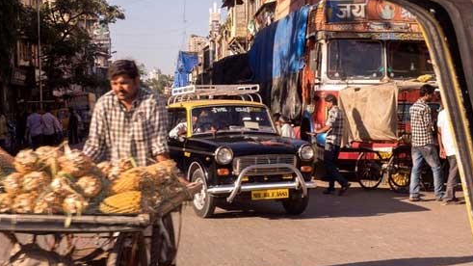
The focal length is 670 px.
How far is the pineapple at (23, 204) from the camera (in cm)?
277.0
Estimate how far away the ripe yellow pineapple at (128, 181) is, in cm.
331.1
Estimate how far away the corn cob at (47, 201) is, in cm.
281.1
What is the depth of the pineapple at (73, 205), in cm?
287.7
